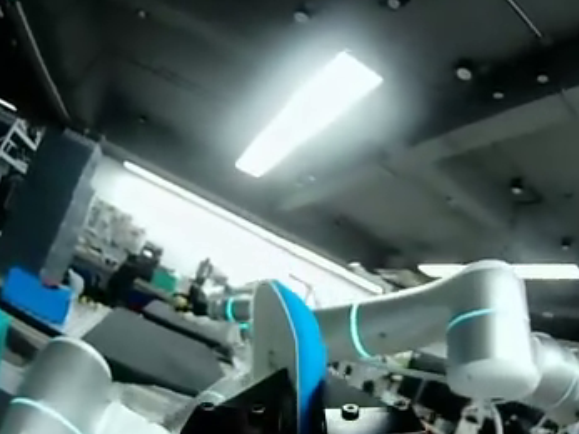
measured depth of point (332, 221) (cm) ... 481.7
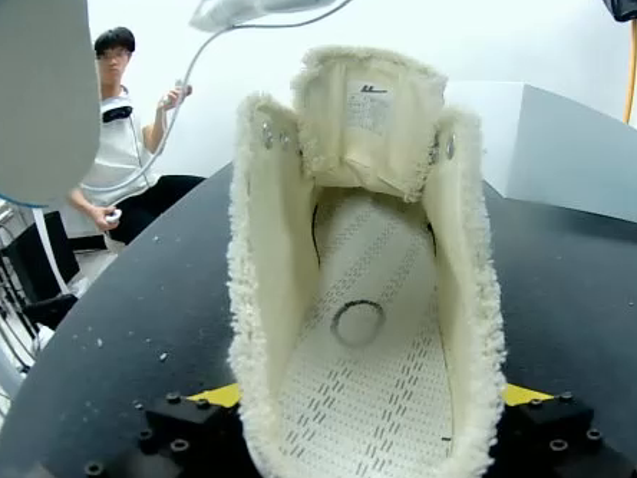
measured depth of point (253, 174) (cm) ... 10.3
